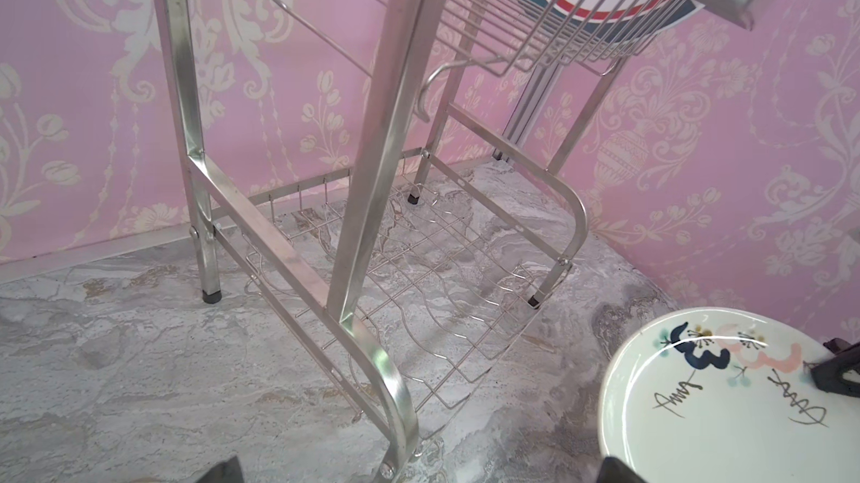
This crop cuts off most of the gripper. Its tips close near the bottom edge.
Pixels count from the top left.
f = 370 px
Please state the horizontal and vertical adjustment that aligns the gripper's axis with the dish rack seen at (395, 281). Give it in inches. 0.9 to the left, 4.8 down
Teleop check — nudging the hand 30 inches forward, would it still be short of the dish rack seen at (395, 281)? no
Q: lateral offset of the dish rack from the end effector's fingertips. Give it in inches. 0.9 to the left
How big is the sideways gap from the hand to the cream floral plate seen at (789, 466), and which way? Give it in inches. 10.7 to the right
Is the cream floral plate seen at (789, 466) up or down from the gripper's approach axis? down
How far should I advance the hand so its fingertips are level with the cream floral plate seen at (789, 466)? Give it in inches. 4.4
